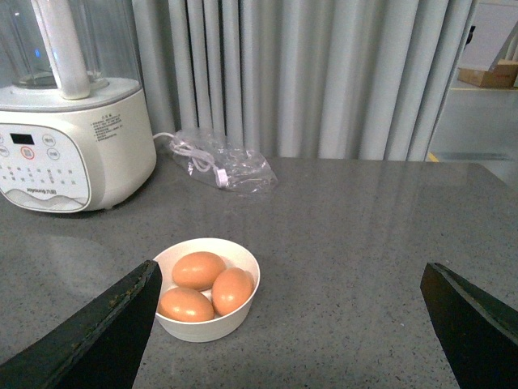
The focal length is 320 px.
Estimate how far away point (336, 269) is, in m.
0.40
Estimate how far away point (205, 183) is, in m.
0.59
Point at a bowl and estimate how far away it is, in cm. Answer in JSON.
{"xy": [235, 254], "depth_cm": 36.8}
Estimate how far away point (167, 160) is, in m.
0.68
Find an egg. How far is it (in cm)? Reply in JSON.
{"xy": [232, 288], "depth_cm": 31.5}
